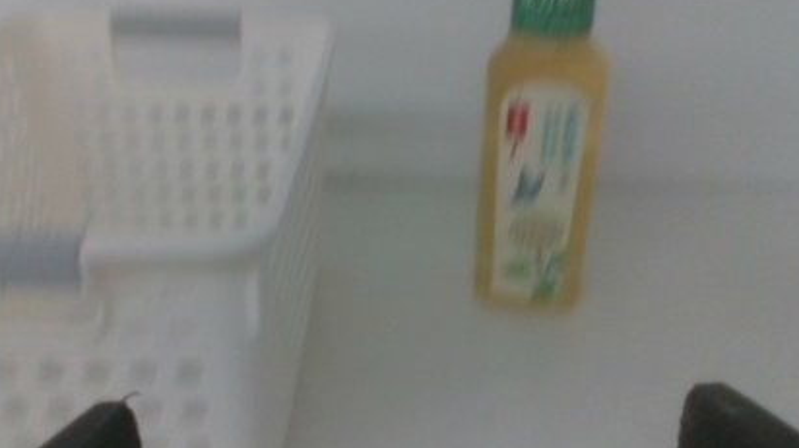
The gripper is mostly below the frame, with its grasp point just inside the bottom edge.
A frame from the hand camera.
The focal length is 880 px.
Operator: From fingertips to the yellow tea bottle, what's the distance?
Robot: Around 12.8 inches.
